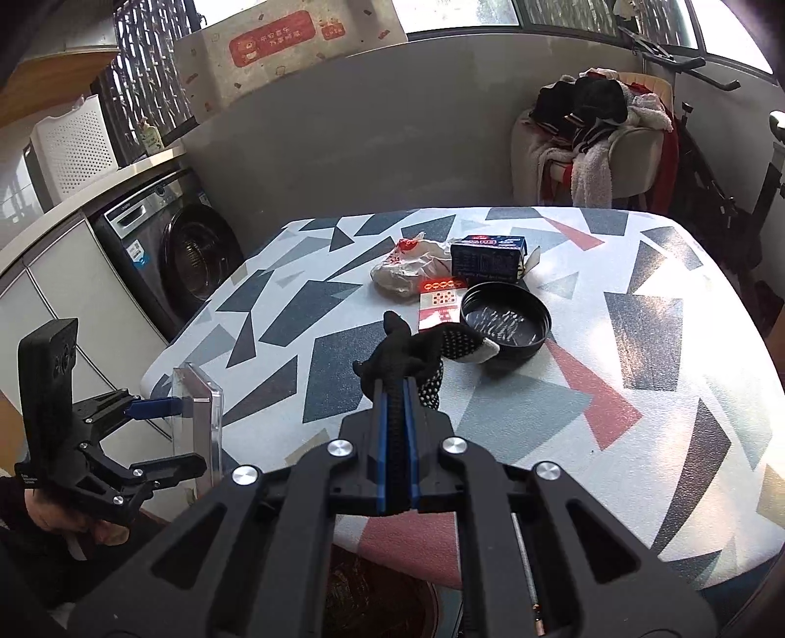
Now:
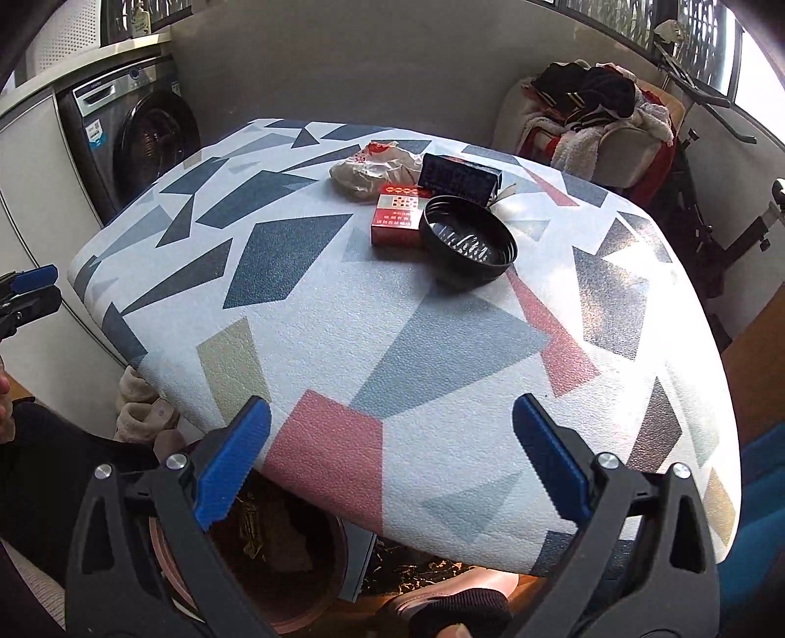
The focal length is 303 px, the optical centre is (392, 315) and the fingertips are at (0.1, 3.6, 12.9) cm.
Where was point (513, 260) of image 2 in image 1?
[550, 330]
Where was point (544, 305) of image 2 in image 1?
[583, 364]
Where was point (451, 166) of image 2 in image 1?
[477, 252]
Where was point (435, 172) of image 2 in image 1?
[465, 260]
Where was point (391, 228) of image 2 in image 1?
[436, 326]
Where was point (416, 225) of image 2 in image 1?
[457, 320]
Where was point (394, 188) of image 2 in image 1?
[432, 284]
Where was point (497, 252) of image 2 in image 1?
[534, 326]
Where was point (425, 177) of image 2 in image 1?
[456, 267]
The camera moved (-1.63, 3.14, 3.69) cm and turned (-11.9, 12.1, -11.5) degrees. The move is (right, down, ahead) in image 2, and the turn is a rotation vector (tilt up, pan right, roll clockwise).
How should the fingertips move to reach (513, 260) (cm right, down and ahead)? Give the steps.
Same point in image 1: (550, 330)
Lens distortion: too large to triangulate
Depth by eye ≈ 25.0 cm
Right of the camera ≈ 10.7 cm
Down from the camera ≈ -4.8 cm
From the fingertips = (right, down, depth) − fingertips = (10.7, -4.8, 25.0) − (0.1, 3.6, 12.9) = (10.6, -8.4, 12.1) cm
Between the fingers? no
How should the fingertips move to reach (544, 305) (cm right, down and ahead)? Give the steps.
Same point in image 1: (583, 364)
Lens distortion: too large to triangulate
Depth by eye ≈ 24.4 cm
Right of the camera ≈ 13.4 cm
Down from the camera ≈ -0.9 cm
From the fingertips = (right, down, depth) − fingertips = (13.4, -0.9, 24.4) − (0.1, 3.6, 12.9) = (13.3, -4.5, 11.5) cm
Between the fingers? no
